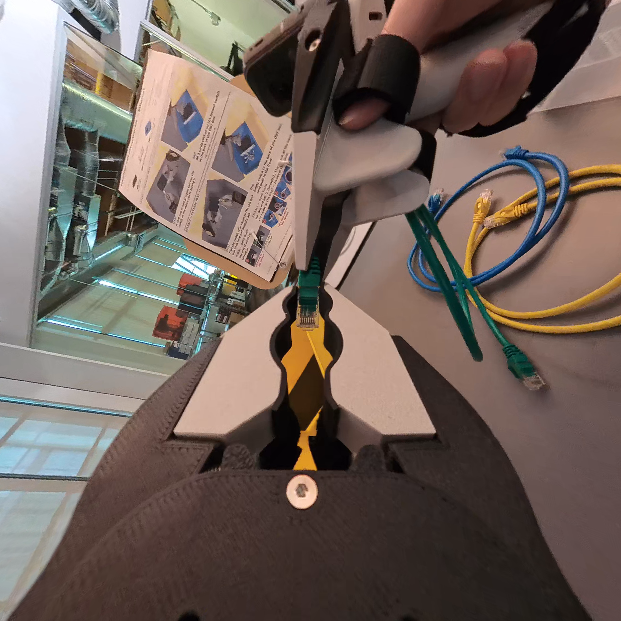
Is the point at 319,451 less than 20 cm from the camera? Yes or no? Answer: no
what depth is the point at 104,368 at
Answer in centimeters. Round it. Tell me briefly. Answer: 286 cm from the camera.
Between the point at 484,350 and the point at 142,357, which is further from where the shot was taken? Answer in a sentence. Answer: The point at 142,357 sits farther back.
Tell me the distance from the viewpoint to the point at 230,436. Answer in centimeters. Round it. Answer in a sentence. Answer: I'd estimate 6 cm.
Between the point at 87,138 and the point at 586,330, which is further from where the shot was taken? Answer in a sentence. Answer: It would be the point at 87,138.
